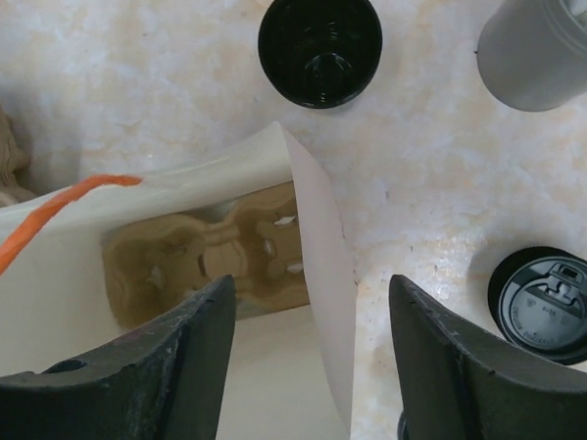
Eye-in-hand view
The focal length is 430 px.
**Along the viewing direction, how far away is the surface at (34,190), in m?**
0.457

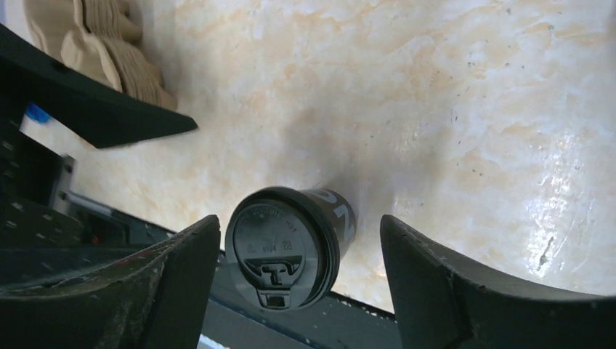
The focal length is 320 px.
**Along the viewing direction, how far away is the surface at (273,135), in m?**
0.325

